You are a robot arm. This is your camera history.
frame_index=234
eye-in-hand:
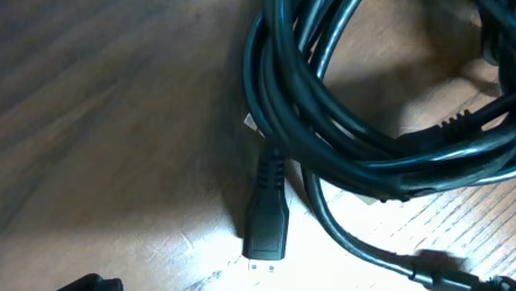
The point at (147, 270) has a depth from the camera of 14.0 cm.
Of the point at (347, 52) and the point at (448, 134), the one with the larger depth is the point at (347, 52).
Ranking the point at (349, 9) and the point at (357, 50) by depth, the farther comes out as the point at (357, 50).
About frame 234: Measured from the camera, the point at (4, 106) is 12.6 cm away.
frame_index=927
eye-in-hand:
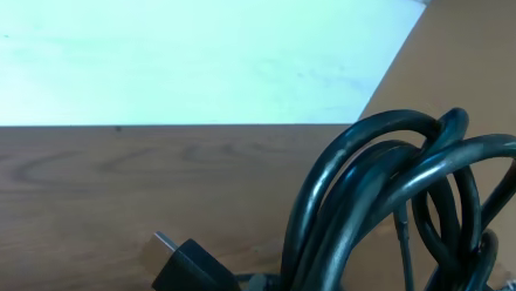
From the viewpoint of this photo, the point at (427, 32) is 88.9 cm away.
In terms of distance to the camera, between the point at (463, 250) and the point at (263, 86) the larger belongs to the point at (263, 86).
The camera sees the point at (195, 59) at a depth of 67.2 cm.
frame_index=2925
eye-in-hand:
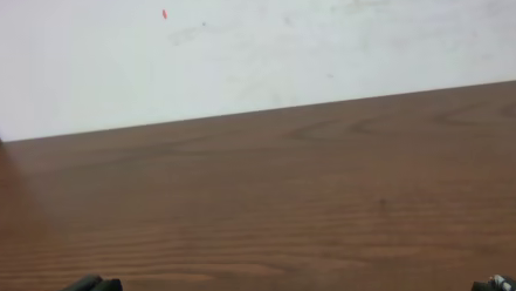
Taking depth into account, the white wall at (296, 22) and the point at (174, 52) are 18.8 cm apart.
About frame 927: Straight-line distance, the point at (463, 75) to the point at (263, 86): 45.6 cm.
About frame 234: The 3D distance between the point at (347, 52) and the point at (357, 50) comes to 0.4 cm.
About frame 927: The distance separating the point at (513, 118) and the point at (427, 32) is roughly 28.9 cm.
